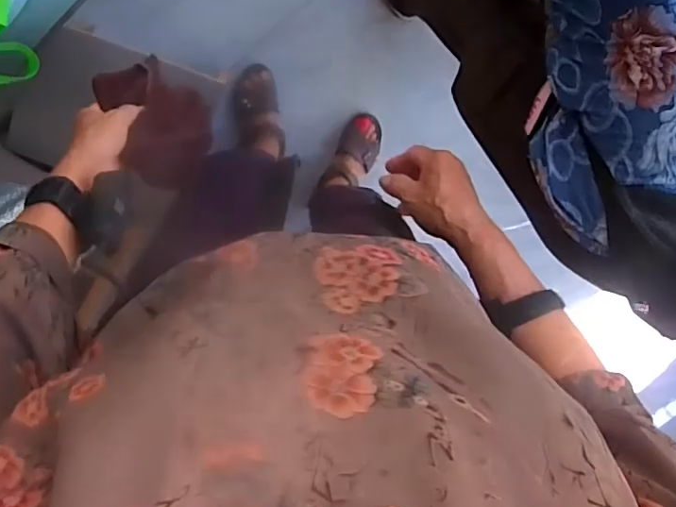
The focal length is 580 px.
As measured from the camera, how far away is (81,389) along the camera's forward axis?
0.22m

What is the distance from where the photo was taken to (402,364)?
269 mm

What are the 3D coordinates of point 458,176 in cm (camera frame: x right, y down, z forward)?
(11.0, -6.8, 51.7)

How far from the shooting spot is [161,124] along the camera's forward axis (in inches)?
22.52

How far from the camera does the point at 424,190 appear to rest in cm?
51.6

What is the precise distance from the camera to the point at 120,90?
0.58m

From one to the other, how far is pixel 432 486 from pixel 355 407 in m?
0.05

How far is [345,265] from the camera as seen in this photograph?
1.179 ft

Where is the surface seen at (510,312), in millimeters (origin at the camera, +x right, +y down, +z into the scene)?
(142, 49, 460)

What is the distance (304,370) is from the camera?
25.4 cm

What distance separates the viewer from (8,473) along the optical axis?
0.602 ft

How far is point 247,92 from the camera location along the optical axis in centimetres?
117.3

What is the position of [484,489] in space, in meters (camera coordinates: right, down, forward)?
(0.059, 0.091, 0.208)

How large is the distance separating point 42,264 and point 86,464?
0.26m
